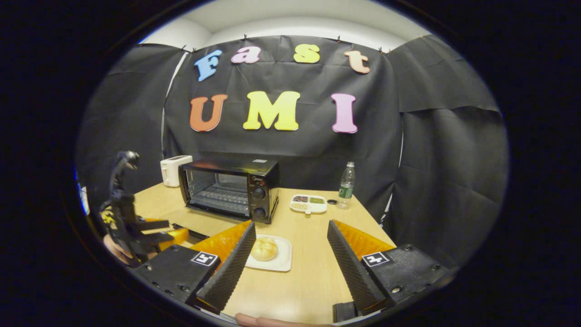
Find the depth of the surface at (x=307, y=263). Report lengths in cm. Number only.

28.7

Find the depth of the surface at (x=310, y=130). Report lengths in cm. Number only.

88.4

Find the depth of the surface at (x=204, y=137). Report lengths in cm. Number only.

90.2

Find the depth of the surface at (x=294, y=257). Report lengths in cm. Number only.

31.1

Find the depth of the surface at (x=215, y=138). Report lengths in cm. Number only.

90.2

